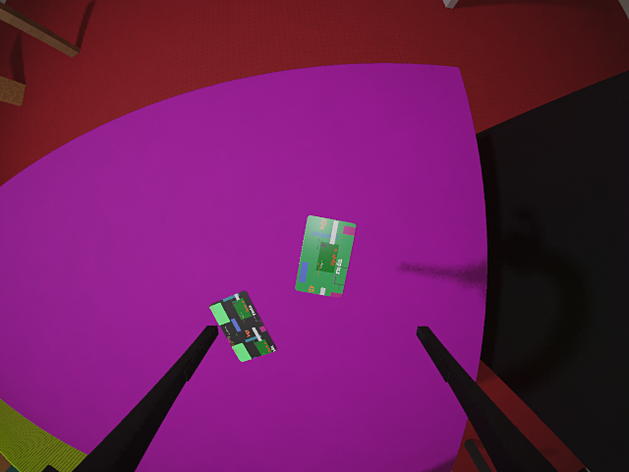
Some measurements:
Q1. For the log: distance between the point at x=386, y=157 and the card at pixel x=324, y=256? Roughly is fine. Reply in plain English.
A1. Approximately 0.13 meters.

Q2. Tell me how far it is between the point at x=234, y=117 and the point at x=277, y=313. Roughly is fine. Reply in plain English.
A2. About 0.23 meters.

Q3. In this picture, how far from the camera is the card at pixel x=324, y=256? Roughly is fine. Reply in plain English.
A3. Around 0.29 meters.

